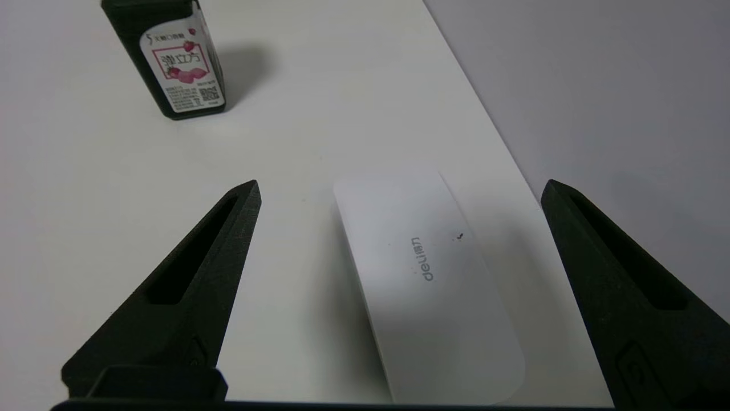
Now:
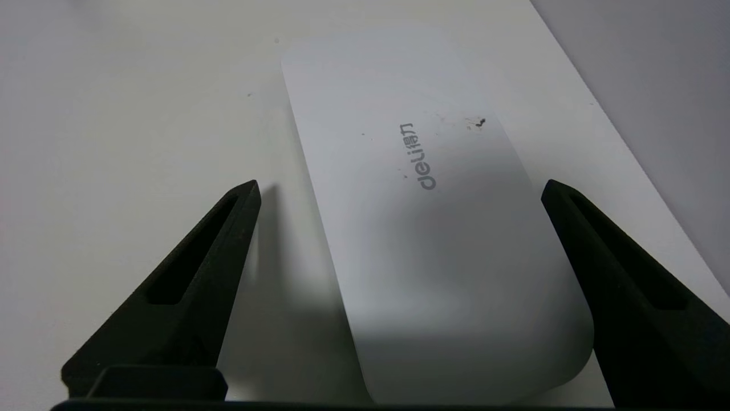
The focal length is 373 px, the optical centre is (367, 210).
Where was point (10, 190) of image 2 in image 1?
[133, 262]
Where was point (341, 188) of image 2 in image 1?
[370, 274]
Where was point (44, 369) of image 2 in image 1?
hidden
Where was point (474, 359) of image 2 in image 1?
[448, 377]
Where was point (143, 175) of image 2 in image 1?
hidden
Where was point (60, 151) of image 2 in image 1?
[163, 233]
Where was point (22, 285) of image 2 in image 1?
hidden
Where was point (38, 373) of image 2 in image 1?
hidden
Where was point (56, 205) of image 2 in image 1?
hidden
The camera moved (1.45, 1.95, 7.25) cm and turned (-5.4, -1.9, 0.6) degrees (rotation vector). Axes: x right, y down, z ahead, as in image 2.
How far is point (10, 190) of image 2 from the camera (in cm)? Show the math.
Match in image 1: (133, 262)
Lens distortion: small
Corrected for the turn = (133, 262) rotated by (5.4, 1.9, -0.6) degrees = (152, 228)
Shift in x = 152 - 10 = 142 px
Pixels from centre = 152 - 367 = -215 px
Depth = (focal length * move right - pixels from centre * move ahead) / shift = (373 * 1.45 - (-215) * 7.25) / 142 = (540.85 - (-1558.75)) / 142 = 2099.6 / 142 = 14.8 cm
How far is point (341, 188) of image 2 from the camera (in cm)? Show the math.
Match in image 1: (370, 274)
Lens distortion: small
Corrected for the turn = (370, 274) rotated by (5.4, 1.9, -0.6) degrees = (383, 238)
Shift in y = 238 - 188 = 50 px
Pixels from centre = 238 - 210 = 28 px
Depth = (focal length * move down - pixels from centre * move ahead) / shift = (373 * 1.95 - 28 * 7.25) / 50 = (727.35 - 203) / 50 = 524.35 / 50 = 10.5 cm
